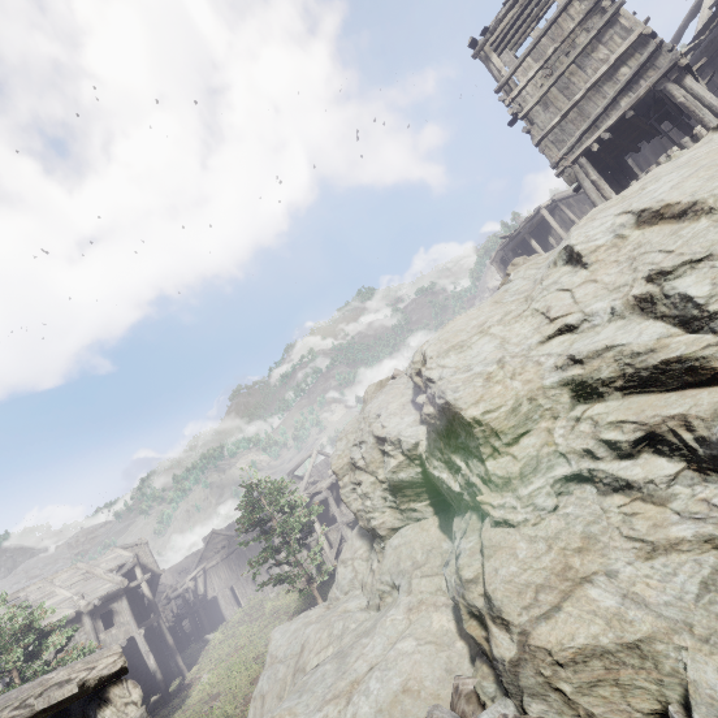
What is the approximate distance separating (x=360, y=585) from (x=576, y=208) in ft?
102

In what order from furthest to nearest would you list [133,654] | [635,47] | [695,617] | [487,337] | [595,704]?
[133,654]
[635,47]
[487,337]
[595,704]
[695,617]

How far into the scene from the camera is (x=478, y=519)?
22.3ft

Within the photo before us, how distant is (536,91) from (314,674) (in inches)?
681

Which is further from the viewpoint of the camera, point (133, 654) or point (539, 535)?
point (133, 654)

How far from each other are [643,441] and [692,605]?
1.75 metres

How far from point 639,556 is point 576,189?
46.5 feet

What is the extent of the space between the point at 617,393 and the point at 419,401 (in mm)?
4759

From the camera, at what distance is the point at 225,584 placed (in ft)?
133

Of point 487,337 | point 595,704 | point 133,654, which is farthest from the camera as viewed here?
point 133,654

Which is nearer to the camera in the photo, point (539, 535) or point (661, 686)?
point (661, 686)

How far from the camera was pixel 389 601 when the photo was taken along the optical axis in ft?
34.3

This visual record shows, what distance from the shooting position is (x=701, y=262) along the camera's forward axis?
16.4 ft

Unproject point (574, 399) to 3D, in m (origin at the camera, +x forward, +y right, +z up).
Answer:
(5.91, 3.08, -0.59)

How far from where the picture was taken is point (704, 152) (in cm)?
658

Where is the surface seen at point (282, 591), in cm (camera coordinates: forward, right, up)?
(3513, -641, -1975)

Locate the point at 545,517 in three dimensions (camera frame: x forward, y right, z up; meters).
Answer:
(5.62, 2.54, -2.16)

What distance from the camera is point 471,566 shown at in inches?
238

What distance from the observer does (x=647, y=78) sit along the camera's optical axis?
11.4 m

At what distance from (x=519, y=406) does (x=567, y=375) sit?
2.58ft

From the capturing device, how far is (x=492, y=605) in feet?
17.8

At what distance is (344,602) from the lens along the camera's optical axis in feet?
43.5

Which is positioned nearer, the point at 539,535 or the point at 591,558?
the point at 591,558
